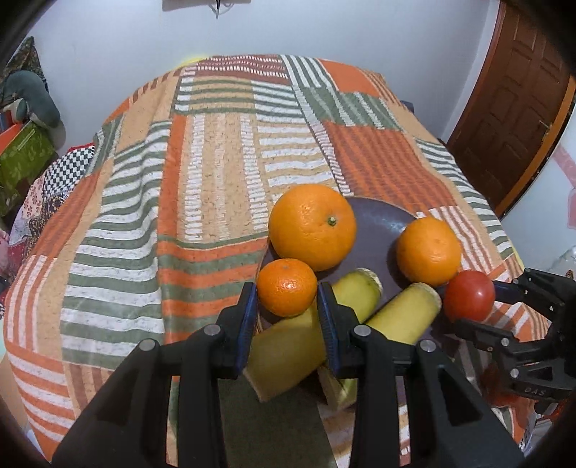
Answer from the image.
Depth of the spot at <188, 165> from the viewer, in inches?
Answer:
approximately 8.8 inches
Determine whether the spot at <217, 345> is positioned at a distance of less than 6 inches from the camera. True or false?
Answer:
true
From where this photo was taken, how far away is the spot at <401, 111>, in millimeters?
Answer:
approximately 417 millimeters
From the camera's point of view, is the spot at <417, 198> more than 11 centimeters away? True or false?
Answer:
true
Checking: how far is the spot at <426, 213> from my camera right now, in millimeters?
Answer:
approximately 234 millimeters
